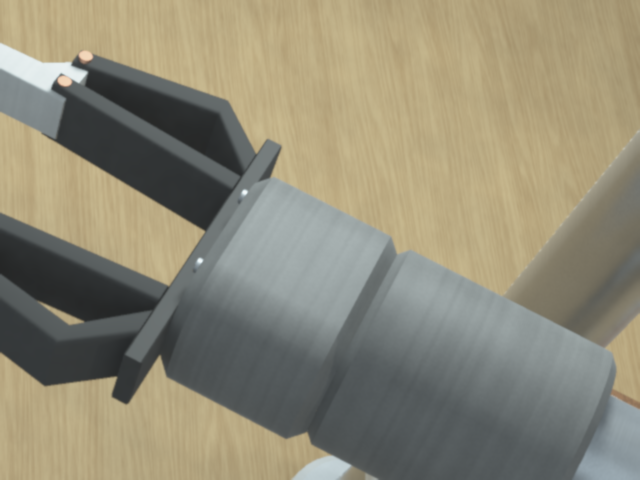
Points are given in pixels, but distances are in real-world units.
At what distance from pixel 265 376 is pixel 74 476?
38.9cm

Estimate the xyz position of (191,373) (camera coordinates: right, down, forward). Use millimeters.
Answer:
(-39, 41, 501)

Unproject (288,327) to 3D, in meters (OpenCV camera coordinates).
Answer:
(-0.009, 0.026, 0.487)

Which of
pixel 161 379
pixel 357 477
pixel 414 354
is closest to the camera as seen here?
pixel 414 354

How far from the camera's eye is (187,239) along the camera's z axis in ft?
3.127

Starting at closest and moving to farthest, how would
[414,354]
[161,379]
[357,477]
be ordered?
1. [414,354]
2. [357,477]
3. [161,379]

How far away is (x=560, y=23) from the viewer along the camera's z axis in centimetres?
117.2

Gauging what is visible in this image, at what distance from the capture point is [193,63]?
101.9 centimetres

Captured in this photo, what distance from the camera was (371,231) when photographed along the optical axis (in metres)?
0.521

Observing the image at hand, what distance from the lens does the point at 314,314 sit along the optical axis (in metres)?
0.491

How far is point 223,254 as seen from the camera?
0.496 m

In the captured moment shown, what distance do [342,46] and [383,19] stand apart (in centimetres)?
4.4

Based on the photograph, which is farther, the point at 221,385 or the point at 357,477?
the point at 357,477

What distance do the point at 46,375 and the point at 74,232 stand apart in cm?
44.4

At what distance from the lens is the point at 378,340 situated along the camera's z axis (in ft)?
1.594

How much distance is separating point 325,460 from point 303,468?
0.044 feet

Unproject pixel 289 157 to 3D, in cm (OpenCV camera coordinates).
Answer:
(-1.9, -5.1, 101.3)

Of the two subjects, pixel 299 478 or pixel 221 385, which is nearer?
pixel 221 385

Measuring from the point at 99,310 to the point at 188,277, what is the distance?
0.029m

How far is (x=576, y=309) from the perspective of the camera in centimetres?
62.6

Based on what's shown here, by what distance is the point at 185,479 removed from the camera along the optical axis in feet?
2.879

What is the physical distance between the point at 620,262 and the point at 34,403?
1.252ft
